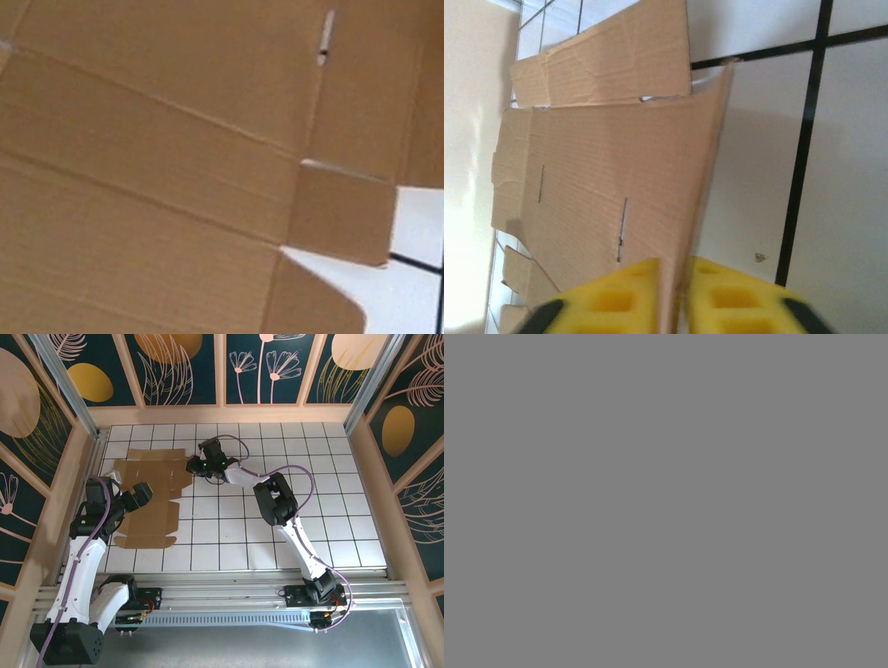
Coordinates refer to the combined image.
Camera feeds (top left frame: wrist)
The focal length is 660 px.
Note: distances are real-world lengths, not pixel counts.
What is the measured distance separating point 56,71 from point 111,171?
0.171 feet

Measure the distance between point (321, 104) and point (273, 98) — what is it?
0.092 feet

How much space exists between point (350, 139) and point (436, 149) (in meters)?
0.048

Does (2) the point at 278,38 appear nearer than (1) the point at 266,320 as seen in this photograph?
No

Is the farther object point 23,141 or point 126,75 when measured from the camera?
point 126,75

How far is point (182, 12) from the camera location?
337 mm

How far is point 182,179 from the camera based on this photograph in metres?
0.308

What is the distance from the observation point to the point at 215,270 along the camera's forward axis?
300 mm

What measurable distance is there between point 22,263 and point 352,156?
0.173 metres

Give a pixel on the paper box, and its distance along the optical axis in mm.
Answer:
(129,157), 303 mm

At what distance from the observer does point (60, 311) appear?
0.272 m

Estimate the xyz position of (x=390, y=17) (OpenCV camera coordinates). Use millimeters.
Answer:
(101, -89, 385)

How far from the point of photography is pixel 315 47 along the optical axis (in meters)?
0.359

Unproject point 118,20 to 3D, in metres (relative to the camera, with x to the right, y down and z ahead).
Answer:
(-0.050, -0.071, 0.323)

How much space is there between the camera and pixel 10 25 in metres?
0.304

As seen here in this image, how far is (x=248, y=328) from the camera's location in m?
0.296

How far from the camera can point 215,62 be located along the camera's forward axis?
1.096ft

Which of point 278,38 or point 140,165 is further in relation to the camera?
point 278,38
